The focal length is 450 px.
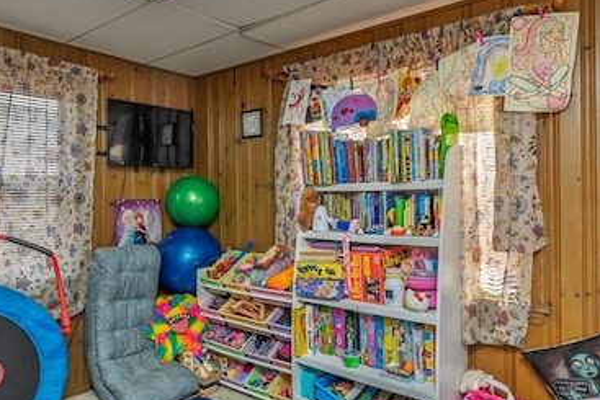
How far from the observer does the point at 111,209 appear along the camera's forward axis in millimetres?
3108

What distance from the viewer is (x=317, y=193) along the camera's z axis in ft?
9.09

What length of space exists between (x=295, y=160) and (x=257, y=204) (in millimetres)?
524

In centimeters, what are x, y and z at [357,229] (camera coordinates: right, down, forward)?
(31, 16, 257)

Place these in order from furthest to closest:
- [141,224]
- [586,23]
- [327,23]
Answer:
1. [141,224]
2. [327,23]
3. [586,23]

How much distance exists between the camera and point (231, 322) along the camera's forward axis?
3.03m

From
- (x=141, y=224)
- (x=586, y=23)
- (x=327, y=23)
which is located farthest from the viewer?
(x=141, y=224)

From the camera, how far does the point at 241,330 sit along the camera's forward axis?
3.15 m

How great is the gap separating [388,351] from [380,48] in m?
1.73

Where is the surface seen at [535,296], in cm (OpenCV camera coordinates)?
(113, 47, 232)

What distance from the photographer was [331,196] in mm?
2750

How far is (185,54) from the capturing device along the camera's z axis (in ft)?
10.3

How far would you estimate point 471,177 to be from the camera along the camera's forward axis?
2447mm

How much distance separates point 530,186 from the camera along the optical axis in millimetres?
2276

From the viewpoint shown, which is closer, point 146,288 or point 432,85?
point 432,85

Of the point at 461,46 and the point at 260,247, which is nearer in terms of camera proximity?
the point at 461,46

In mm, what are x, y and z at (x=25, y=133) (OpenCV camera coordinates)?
(-1692, -413, 2575)

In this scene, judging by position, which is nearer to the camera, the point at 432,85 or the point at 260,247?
the point at 432,85

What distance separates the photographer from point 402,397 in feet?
8.16

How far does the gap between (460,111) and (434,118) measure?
132 mm

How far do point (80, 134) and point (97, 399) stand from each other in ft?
5.78

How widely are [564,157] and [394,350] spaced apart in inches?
49.1

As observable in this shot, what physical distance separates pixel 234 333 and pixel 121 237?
1.07 metres
